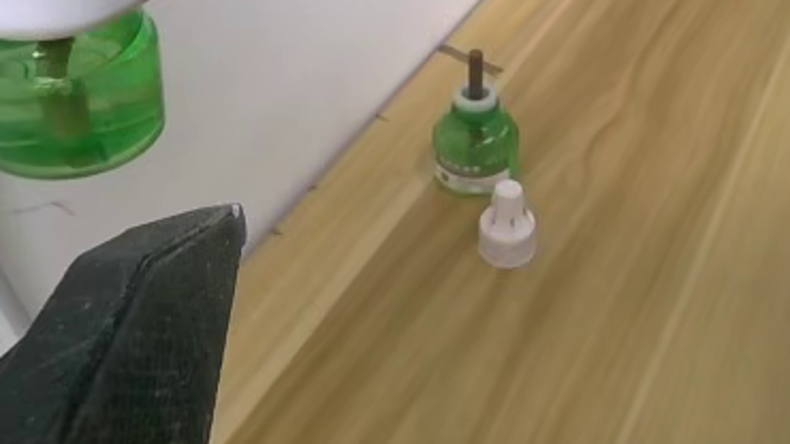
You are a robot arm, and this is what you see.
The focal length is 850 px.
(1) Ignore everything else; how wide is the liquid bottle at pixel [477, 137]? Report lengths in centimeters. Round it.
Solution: Around 4 cm across.
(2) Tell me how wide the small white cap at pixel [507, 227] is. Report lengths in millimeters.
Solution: Close to 26 mm.
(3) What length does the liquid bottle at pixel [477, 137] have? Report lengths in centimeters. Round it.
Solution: About 7 cm, I think.
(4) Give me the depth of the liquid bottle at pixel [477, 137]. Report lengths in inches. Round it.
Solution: Somewhere near 16 in.
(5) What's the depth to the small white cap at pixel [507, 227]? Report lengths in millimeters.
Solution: Roughly 386 mm.
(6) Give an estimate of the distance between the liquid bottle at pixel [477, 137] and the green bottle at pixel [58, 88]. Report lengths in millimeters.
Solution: Somewhere around 264 mm.
